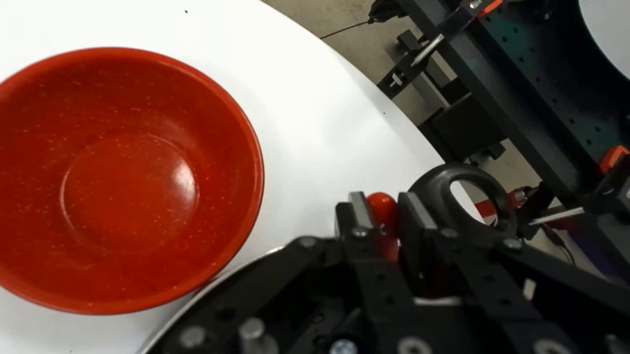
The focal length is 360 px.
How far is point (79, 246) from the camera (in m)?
0.231
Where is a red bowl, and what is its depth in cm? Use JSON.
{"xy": [123, 197], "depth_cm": 25.6}
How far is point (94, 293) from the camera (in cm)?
20.5
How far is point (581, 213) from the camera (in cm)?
33.7
